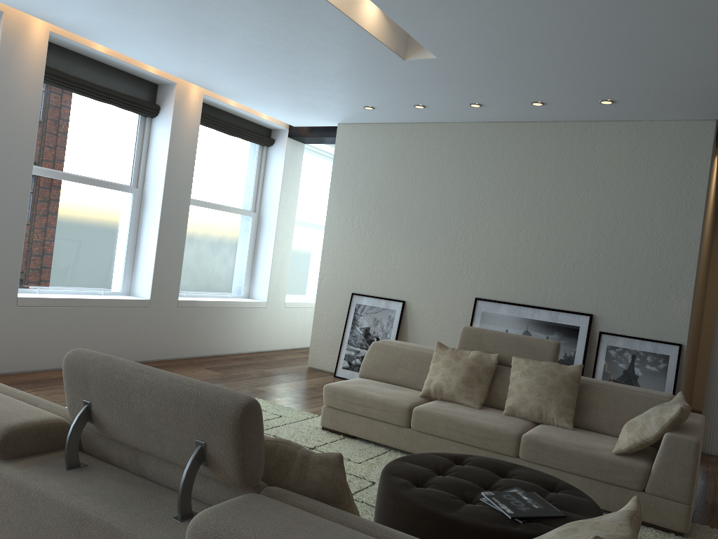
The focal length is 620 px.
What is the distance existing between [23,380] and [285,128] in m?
4.50

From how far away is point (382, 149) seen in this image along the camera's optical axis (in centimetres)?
723

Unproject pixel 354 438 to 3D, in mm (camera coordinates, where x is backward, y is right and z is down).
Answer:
(-4707, -35, 1282)

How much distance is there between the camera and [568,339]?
598 cm

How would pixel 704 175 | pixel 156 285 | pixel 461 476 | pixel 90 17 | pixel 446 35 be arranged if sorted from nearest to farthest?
1. pixel 461 476
2. pixel 446 35
3. pixel 90 17
4. pixel 704 175
5. pixel 156 285

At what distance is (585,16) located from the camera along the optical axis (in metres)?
3.77

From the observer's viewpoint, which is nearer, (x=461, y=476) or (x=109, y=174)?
(x=461, y=476)

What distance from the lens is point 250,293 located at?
8.49m

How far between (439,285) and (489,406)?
88.7 inches

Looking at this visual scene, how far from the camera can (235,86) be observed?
6454 mm

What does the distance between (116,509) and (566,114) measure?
5438 millimetres

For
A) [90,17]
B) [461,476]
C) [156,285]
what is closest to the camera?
[461,476]

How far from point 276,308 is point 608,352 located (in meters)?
4.41

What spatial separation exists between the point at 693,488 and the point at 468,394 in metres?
1.56

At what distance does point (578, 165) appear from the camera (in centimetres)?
608

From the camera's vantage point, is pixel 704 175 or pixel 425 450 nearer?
pixel 425 450

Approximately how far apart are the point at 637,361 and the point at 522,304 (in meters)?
1.19

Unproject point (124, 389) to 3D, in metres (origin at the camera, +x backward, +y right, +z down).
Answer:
(-1.86, -0.70, 0.36)

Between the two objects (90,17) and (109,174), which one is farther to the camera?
(109,174)

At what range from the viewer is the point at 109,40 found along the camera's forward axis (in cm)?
543

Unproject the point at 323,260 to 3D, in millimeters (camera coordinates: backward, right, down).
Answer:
(-7561, -431, -107)

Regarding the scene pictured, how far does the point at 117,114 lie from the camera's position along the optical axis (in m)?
6.48

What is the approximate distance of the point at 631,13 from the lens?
366 centimetres
